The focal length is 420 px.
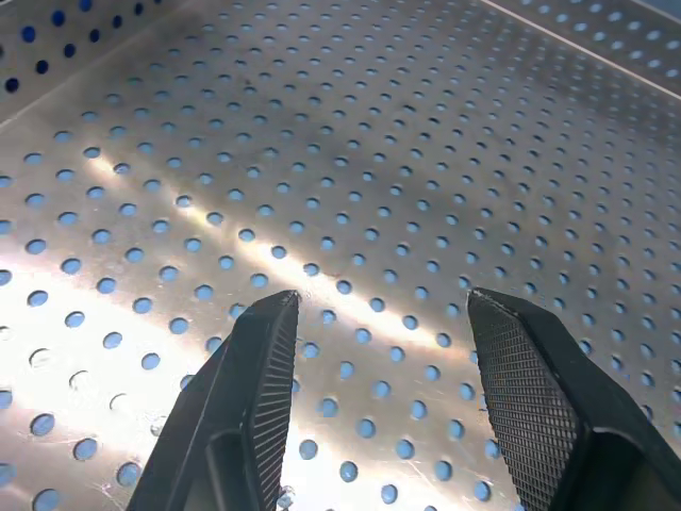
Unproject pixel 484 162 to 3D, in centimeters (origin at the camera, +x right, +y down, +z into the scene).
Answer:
(9.0, -5.7, 25.4)

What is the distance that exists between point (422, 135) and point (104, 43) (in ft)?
0.597

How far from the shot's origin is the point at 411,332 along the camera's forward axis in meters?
0.185

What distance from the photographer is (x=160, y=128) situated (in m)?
0.207

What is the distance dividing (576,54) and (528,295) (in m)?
0.258

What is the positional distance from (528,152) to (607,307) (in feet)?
0.352

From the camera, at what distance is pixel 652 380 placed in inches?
8.16

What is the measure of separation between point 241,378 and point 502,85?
30.8 cm

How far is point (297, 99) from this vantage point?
241mm

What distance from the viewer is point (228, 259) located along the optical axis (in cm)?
18.1

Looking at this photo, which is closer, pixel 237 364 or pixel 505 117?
pixel 237 364

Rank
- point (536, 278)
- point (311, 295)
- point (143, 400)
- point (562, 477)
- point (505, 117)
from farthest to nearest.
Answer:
point (505, 117) > point (536, 278) > point (311, 295) > point (143, 400) > point (562, 477)

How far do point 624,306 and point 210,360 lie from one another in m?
0.234

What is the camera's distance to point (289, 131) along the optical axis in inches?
8.94

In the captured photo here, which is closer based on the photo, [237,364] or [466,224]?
[237,364]

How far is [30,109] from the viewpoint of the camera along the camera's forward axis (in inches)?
7.62

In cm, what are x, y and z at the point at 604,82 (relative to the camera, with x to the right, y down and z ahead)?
(22.0, -14.3, 34.0)

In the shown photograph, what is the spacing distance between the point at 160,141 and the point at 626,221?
27.7cm

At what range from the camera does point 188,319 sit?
0.538 feet

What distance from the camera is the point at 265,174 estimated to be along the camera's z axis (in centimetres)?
20.7

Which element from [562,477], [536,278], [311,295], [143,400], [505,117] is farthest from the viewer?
[505,117]

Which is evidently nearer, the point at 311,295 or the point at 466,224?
the point at 311,295

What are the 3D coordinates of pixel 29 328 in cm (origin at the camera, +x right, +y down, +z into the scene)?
(-11.0, 2.5, 14.9)
